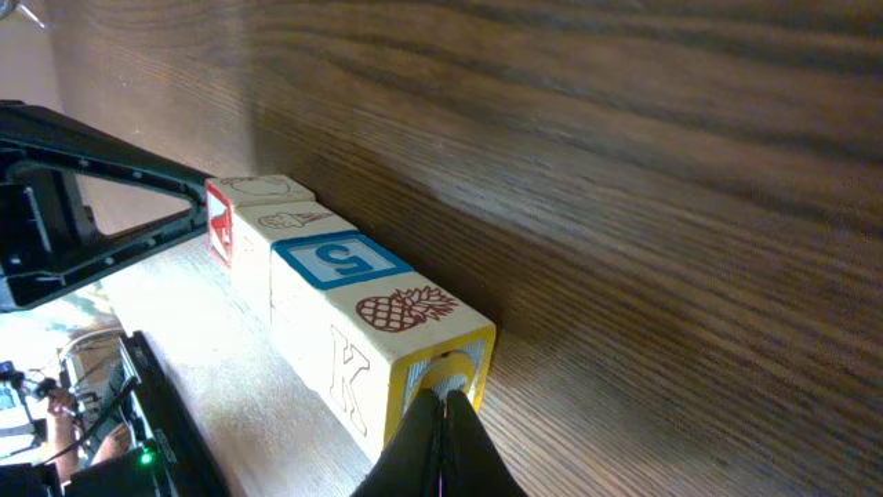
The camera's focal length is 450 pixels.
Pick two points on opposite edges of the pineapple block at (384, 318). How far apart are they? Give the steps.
Real size ~ 4.1 cm
Opposite edges: (308, 384), (428, 281)
Size in the image = sqrt((428 - 308)**2 + (384 - 281)**2) = 158 px
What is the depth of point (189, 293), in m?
0.323
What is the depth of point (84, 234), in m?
0.178
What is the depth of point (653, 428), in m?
0.087
